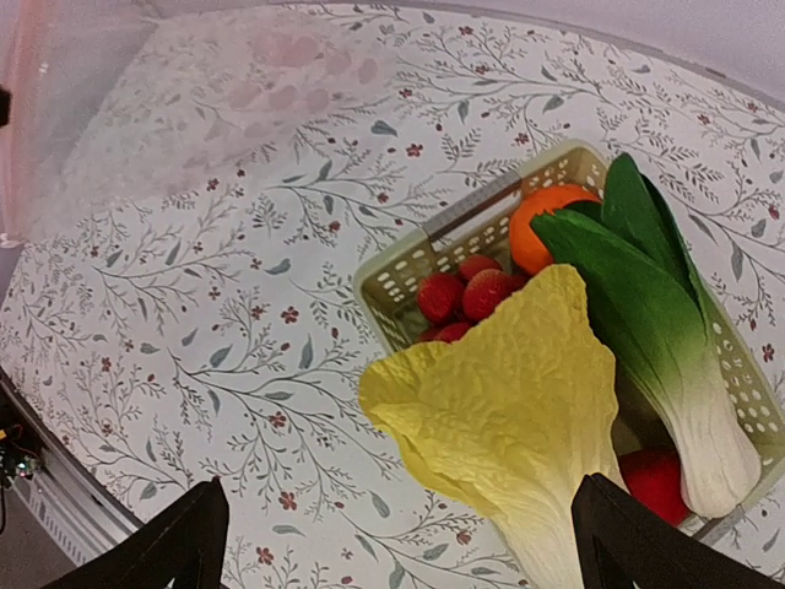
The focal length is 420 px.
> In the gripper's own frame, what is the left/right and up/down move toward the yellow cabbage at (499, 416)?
In the gripper frame, pointing the fingers straight at the yellow cabbage at (499, 416) calls for a shift of 4.0 centimetres to the right and 2.2 centimetres down.
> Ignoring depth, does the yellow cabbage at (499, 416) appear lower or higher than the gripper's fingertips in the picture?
In the picture, the yellow cabbage at (499, 416) appears higher than the gripper's fingertips.
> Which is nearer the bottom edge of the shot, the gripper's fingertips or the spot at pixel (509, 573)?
The spot at pixel (509, 573) is closer to the bottom edge than the gripper's fingertips.
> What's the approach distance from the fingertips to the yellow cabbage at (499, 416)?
The along-axis distance from the fingertips to the yellow cabbage at (499, 416) works out to 5.7 centimetres.
